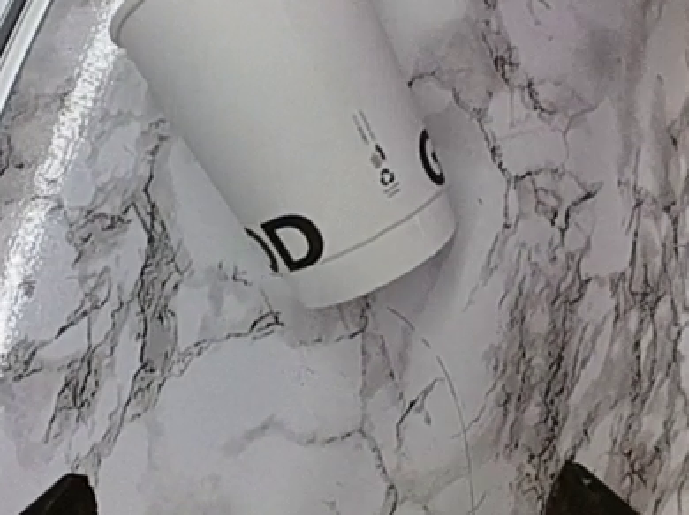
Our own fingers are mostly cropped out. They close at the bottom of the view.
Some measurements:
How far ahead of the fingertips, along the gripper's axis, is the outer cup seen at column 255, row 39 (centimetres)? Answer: 10.3
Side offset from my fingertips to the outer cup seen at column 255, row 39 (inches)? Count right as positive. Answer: -0.7
